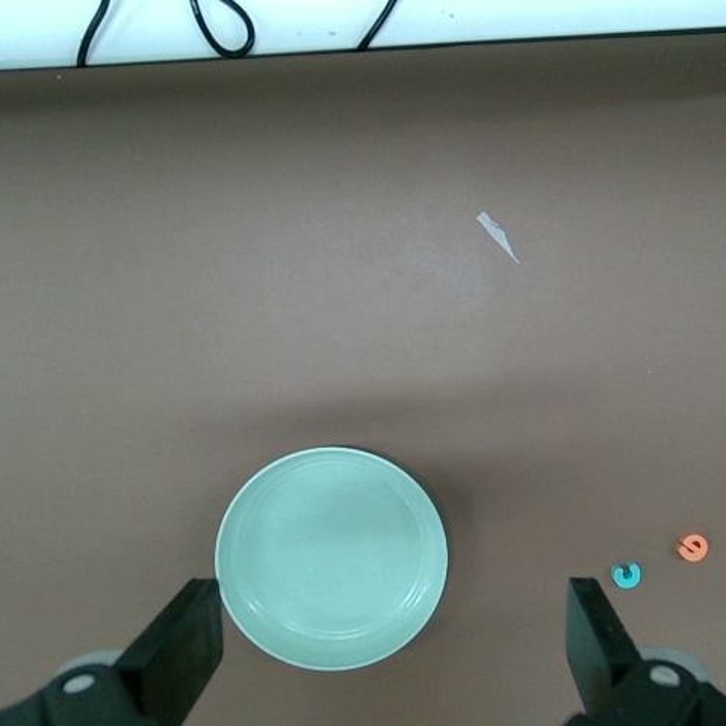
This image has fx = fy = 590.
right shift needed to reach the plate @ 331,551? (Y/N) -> N
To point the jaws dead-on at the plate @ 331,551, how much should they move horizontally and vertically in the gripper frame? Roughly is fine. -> 8 cm to the left; 13 cm down.
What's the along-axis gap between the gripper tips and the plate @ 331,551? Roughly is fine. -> About 35 cm.
